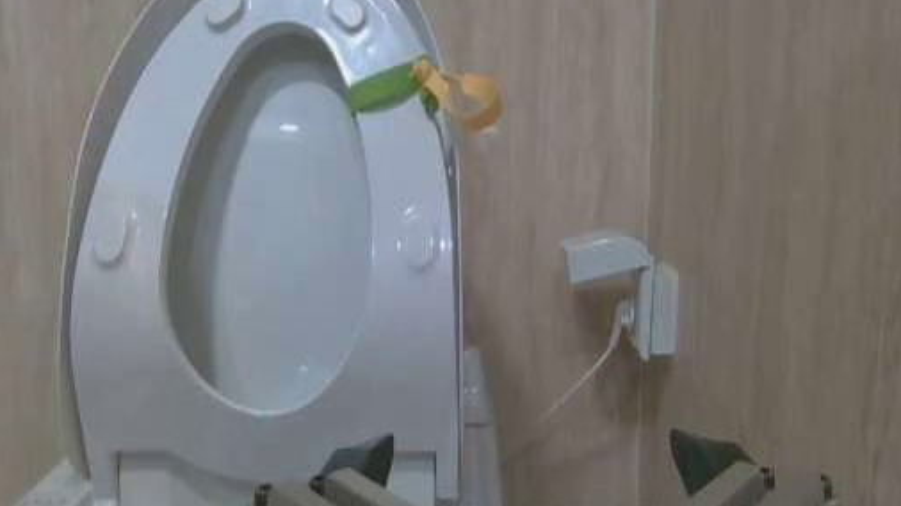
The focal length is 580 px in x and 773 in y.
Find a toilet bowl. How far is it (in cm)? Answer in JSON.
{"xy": [260, 300], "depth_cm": 64.7}
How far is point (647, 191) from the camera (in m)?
0.995
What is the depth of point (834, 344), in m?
0.482
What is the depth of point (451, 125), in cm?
62.3
